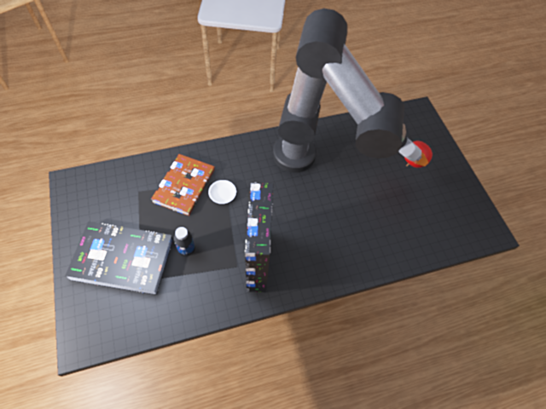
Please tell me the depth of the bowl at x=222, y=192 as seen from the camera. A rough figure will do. Around 4 ft.
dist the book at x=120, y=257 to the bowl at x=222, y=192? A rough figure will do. Around 1 ft.
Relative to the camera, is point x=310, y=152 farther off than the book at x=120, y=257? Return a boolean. True
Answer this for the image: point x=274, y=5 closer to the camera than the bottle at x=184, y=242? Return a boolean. False
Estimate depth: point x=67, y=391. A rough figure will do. Around 6 ft.
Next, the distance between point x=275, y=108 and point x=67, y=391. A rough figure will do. Around 6 ft.
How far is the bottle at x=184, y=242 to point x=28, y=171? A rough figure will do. Around 5 ft.
